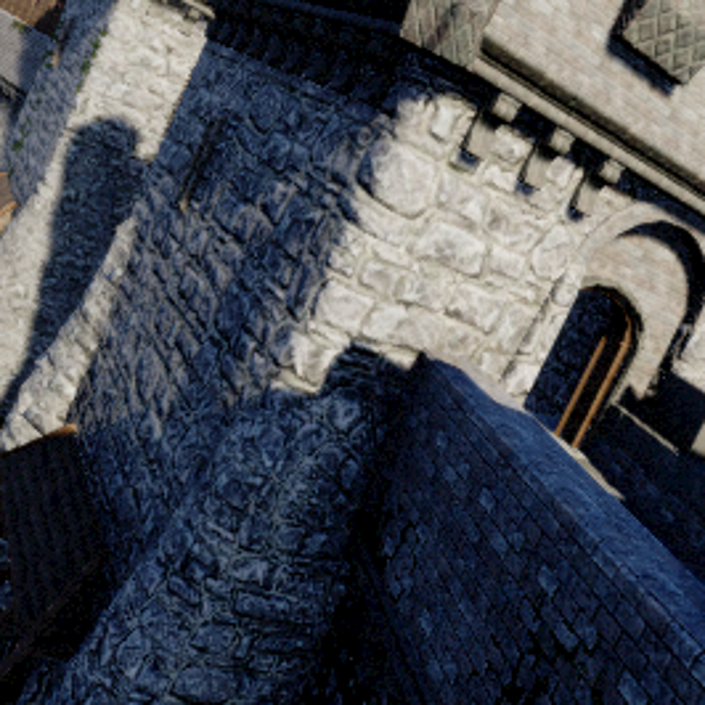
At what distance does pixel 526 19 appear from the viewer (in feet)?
32.1

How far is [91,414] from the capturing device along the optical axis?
57.8 feet

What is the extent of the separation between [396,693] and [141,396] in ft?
25.3

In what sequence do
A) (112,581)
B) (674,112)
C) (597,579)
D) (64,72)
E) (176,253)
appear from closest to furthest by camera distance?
(597,579) → (674,112) → (112,581) → (176,253) → (64,72)

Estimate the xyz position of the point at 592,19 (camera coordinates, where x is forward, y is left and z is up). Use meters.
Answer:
(10.10, -2.98, 4.17)

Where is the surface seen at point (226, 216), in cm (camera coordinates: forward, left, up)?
(1461, 191, 225)

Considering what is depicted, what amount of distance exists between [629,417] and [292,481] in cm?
557

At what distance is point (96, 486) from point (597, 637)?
11358 mm

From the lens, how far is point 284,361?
449 inches

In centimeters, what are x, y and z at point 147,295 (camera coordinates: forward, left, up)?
(1688, 357, 108)

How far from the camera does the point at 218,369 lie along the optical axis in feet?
43.0

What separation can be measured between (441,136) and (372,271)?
6.25 ft

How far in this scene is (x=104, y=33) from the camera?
90.8 feet

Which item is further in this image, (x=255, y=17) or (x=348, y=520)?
(x=255, y=17)

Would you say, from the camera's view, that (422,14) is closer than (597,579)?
No

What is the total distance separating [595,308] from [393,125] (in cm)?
891

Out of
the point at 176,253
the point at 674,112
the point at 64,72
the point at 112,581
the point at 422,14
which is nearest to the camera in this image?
the point at 422,14

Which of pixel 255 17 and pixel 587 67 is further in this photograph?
pixel 255 17

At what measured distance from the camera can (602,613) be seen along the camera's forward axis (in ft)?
21.9

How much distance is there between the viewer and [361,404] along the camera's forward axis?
11566 mm

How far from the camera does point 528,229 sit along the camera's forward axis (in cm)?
1156

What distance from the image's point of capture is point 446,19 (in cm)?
962

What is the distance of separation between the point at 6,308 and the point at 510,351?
21.0 meters
